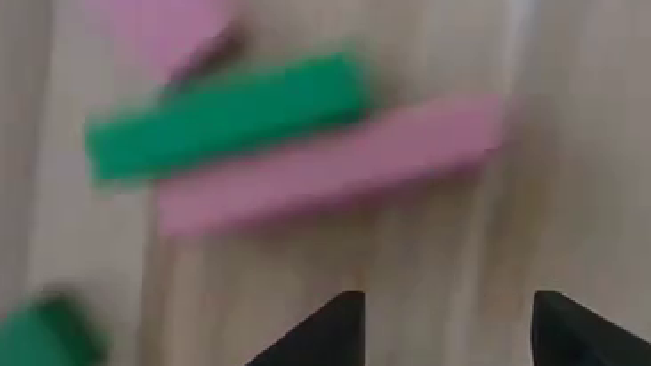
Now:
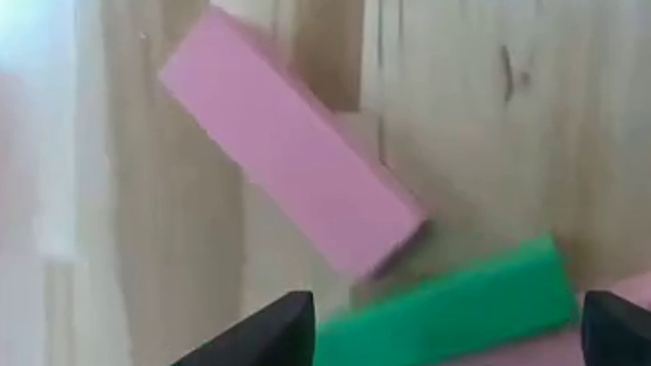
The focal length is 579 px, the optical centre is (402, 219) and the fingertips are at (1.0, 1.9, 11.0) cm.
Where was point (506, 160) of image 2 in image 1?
out of view
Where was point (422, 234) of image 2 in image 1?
[236, 39]
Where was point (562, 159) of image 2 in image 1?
out of view
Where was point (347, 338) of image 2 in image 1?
[150, 133]
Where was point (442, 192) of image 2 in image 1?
[263, 1]
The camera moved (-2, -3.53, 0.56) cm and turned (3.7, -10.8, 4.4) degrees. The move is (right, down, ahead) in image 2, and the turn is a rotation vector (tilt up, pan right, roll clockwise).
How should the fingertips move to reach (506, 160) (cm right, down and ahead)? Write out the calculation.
Match in image 1: out of view, so can't triangulate
Depth ≈ 13.8 cm
Right of the camera = (x - centre x) · depth / focal length = (506 - 402) · 13.8 / 579 = 2.5 cm
Down from the camera = (y - centre y) · depth / focal length = (160 - 219) · 13.8 / 579 = -1.4 cm
Offset = (right, down, depth) - fingertips = (2.5, -1.4, 13.8) - (1.0, 1.9, 11.0) = (1.5, -3.3, 2.8) cm
Would closing now pinch that exact spot? no
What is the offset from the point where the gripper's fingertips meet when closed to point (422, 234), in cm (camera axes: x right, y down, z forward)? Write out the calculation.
Match in image 1: (236, 39)
Lens distortion: small
Without the rotation = (236, 39) rotated by (-3.7, 10.8, -4.4) degrees = (340, 93)
Disparity in y = 93 - 234 = -141 px
Pixels from centre = 93 - 219 = -126 px
Depth = (focal length · move down - pixels from centre · move ahead) / disparity = (579 · (-3.53) - (-126) · 0.56) / (-141) = (-2043.87 - (-70.56)) / (-141) = -1973.31 / (-141) = 14.0 cm
Right of the camera = (x - centre x) · depth / focal length = (422 - 402) · 14.0 / 579 = 0.5 cm
Down from the camera = (y - centre y) · depth / focal length = (234 - 219) · 14.0 / 579 = 0.4 cm
Offset = (right, down, depth) - fingertips = (0.5, 0.4, 14.0) - (1.0, 1.9, 11.0) = (-0.5, -1.5, 3.0) cm
Would closing now pinch that exact spot? no
